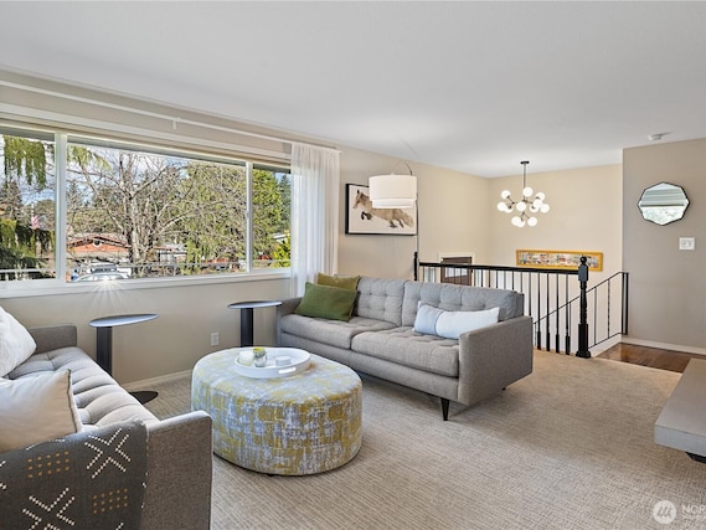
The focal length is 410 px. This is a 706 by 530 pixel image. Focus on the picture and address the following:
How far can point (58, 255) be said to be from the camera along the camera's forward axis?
3.27 metres

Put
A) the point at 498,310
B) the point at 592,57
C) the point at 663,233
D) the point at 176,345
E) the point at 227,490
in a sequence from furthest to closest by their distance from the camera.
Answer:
the point at 663,233, the point at 176,345, the point at 498,310, the point at 592,57, the point at 227,490

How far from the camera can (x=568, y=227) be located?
21.6ft

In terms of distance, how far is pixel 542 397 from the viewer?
10.4 feet

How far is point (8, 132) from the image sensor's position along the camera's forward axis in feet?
10.1

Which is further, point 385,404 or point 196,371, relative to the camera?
point 385,404

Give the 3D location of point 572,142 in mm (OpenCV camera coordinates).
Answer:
(2609, -1457, 4790)

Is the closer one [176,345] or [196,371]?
[196,371]

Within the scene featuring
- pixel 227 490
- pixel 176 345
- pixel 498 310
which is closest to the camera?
pixel 227 490

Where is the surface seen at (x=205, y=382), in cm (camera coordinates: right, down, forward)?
(-85, 68, 242)

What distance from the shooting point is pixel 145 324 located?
3.63 metres

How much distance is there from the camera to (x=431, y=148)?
519cm

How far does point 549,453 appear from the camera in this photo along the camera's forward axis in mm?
2339

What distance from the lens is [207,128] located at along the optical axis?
13.0ft

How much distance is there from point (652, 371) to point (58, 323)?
5120 mm

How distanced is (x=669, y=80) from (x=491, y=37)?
1.59 metres

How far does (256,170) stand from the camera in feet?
14.6

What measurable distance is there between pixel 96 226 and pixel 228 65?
176cm

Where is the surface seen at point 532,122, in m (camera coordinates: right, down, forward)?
(1.78, -1.41, 4.00)

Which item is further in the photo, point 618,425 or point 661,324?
point 661,324

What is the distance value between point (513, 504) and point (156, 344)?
3073 mm

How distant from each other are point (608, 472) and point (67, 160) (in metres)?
4.22

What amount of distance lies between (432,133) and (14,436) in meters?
4.21
